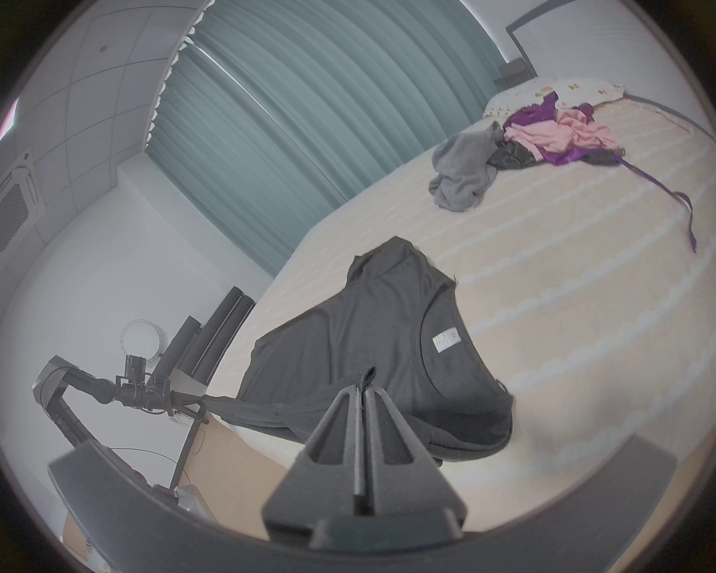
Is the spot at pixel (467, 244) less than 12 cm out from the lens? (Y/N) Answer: N.
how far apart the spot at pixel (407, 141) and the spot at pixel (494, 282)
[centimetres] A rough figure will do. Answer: The 3D distance between the spot at pixel (407, 141) and the spot at pixel (494, 282) comes to 150 cm.
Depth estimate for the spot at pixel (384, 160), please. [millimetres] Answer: From the viewpoint of this photo, the spot at pixel (384, 160) is 1382 mm away.
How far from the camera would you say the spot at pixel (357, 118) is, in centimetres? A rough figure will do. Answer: The camera is separated from the spot at pixel (357, 118) by 119 cm.
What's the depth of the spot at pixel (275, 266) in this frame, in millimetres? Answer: From the lens, the spot at pixel (275, 266) is about 2574 mm away.
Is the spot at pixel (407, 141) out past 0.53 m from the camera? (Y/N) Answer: Y.
